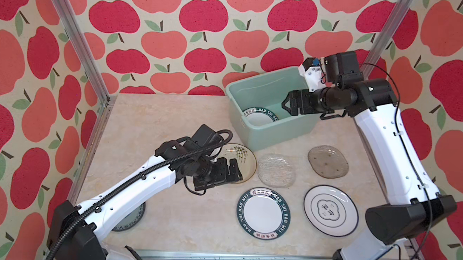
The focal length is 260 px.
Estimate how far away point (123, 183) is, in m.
0.470
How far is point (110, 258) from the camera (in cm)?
51.6
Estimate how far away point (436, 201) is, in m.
0.428
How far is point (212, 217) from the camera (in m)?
0.866
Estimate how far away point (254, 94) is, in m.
1.056
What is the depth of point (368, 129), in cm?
49.3
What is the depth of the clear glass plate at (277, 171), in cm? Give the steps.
Edges: (257, 171), (297, 171)
Physical span ≈ 15.1 cm
Span in the image = 297 - 257 = 40 px
Depth = focal length × physical span / span in the image = 260 × 15.1 / 40 = 98.2 cm
